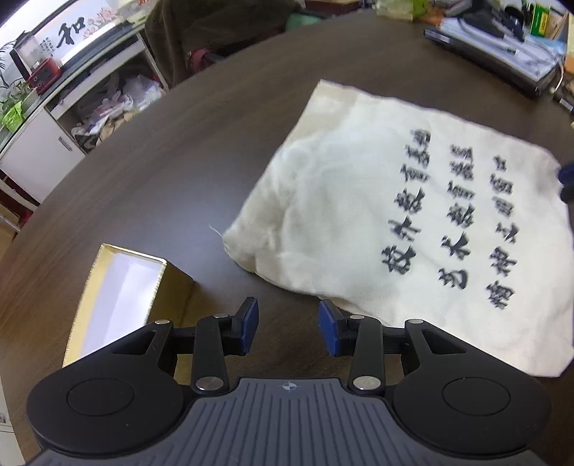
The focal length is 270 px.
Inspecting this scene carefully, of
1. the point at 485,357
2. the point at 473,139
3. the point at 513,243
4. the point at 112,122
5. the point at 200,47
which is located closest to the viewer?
the point at 485,357

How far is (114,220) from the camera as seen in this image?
0.936 feet

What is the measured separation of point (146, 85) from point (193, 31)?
0.652 meters

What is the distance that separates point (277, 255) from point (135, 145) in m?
0.313

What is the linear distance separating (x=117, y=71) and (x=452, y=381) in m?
1.854

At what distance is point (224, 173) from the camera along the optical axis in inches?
10.94

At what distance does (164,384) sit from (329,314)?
8.6cm

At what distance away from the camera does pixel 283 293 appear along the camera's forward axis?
0.678 feet

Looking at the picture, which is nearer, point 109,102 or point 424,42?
point 424,42

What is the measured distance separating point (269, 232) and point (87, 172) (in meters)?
0.375

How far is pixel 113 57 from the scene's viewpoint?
92.9 cm

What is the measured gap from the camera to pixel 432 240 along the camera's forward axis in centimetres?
19.9

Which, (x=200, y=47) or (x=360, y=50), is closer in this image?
(x=360, y=50)

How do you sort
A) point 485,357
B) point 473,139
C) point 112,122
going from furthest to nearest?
point 112,122 → point 473,139 → point 485,357

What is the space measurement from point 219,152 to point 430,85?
1.016 feet

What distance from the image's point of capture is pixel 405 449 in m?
0.035

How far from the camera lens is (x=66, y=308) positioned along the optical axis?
242 mm

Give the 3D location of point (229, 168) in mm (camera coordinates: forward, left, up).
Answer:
(280, 63, 80)

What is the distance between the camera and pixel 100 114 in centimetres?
113.5

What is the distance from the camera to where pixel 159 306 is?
17.6 cm

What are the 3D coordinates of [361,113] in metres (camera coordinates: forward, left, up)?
(0.282, -0.087, 0.151)

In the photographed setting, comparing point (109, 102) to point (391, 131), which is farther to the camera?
point (109, 102)

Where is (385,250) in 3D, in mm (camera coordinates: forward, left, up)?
(204, -77, -7)
